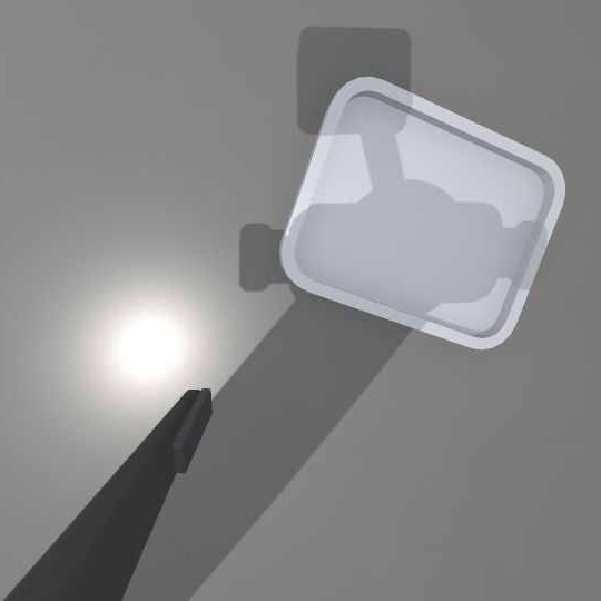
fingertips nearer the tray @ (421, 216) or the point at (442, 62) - the tray @ (421, 216)
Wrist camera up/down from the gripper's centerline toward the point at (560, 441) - down
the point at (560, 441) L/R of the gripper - right
